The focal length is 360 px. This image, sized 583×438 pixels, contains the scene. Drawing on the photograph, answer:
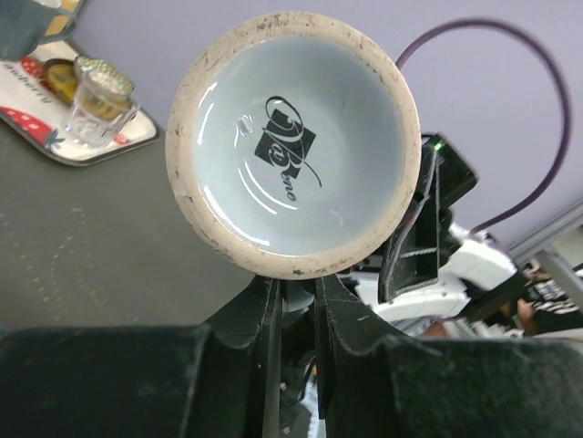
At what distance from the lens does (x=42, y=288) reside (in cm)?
36.2

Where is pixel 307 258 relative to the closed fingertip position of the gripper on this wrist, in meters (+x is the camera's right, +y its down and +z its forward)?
(0.002, -0.009, -0.057)

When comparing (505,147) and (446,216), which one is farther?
(505,147)

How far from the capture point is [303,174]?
9.6 centimetres

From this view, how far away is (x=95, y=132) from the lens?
1.761ft

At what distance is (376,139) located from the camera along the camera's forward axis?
0.092 meters

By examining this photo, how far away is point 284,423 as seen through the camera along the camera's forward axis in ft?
1.503

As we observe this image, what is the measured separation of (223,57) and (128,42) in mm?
837

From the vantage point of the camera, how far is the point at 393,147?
0.091 m

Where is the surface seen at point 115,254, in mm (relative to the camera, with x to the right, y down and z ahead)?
(-232, 44, 454)

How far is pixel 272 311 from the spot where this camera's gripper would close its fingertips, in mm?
59

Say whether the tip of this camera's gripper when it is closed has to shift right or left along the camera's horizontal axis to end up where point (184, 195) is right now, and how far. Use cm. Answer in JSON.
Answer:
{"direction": "left", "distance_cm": 2.8}

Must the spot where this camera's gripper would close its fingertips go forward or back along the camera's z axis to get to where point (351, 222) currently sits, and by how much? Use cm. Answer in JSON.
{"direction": "back", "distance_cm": 5.5}

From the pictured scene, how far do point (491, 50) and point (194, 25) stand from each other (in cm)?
57.0

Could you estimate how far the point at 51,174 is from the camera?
46.3 centimetres

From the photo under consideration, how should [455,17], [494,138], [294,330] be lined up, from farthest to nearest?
[494,138]
[455,17]
[294,330]

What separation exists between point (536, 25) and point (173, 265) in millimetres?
713

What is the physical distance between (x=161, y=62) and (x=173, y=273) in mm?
500

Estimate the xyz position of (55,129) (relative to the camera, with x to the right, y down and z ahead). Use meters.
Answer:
(-0.353, -0.132, 0.515)

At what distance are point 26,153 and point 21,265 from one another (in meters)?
0.177

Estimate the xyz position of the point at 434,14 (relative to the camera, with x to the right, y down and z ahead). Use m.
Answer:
(0.243, -0.362, 0.620)

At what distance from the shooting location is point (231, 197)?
0.092 meters

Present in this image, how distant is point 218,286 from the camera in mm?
554

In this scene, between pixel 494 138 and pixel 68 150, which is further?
pixel 494 138

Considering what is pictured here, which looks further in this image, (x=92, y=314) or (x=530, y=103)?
(x=530, y=103)

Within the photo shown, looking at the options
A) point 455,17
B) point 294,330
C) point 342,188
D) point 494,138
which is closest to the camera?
point 342,188
